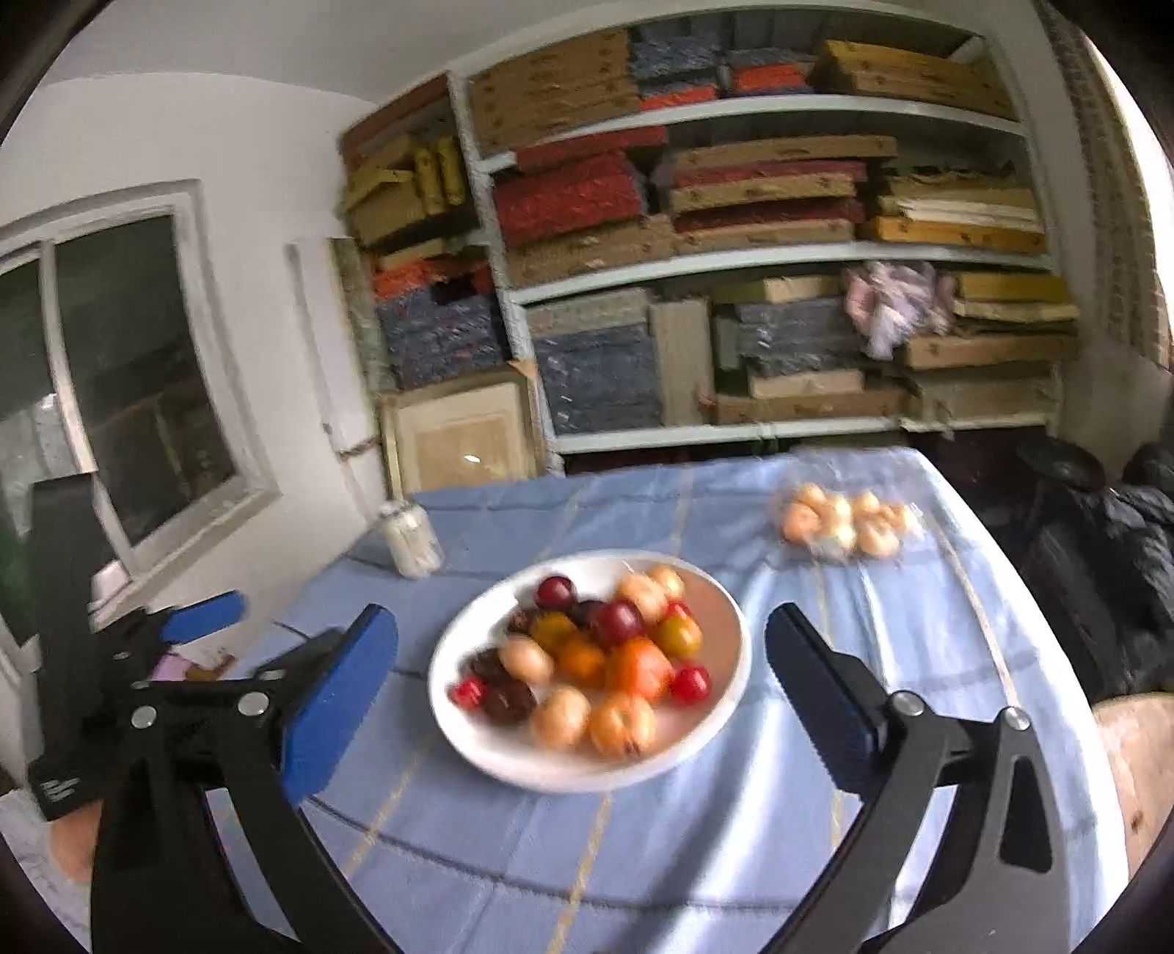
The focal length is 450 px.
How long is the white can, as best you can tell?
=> 106 mm.
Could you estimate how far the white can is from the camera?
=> 546 mm.
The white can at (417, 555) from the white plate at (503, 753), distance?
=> 320 mm.
